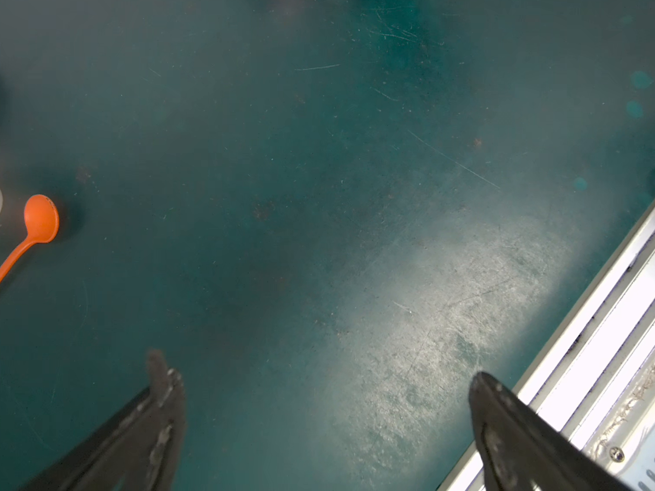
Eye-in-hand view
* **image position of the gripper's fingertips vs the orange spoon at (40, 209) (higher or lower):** lower
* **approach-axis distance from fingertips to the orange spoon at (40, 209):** 184 mm
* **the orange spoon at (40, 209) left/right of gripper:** left
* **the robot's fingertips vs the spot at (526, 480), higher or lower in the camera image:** higher
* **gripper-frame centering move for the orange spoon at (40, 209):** left 267 mm / down 23 mm
